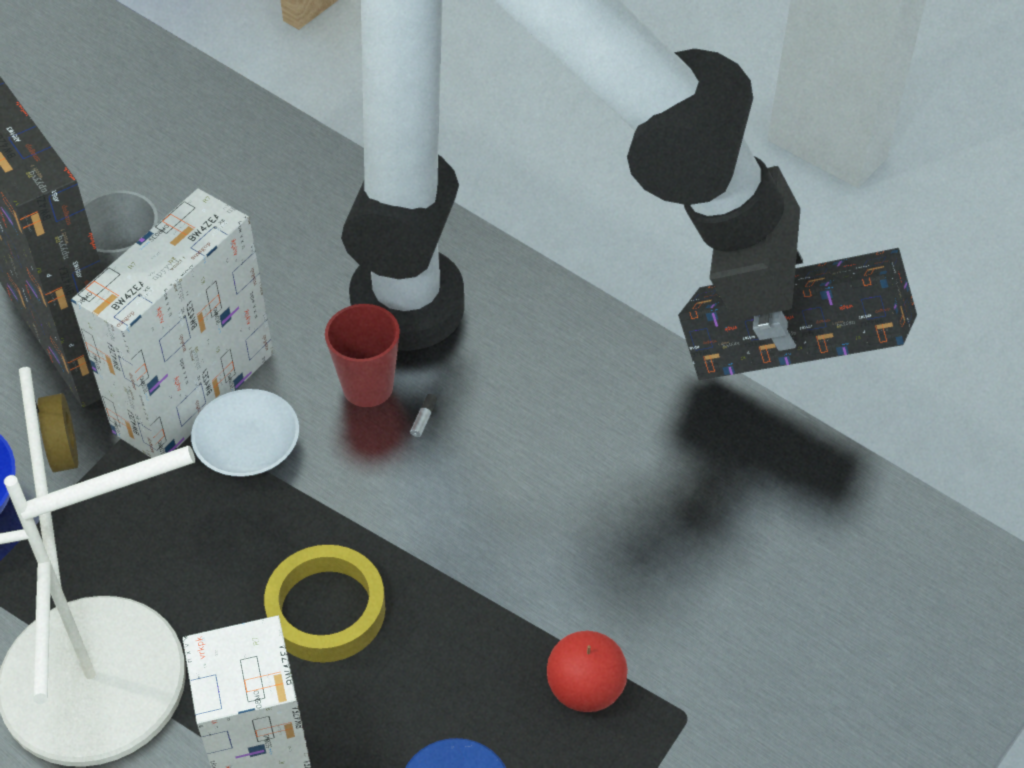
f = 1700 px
What's the actual width across the bowl near [245, 432], in m?
=> roughly 0.10 m
Please tell me the depth of the battery as seen from the camera. Measure in m.
=> roughly 1.55 m
depth from camera for the box near [246, 697]
Measure in m.
=> roughly 1.18 m
How far back from the lens is the bowl near [245, 432], in m?
=> roughly 1.55 m
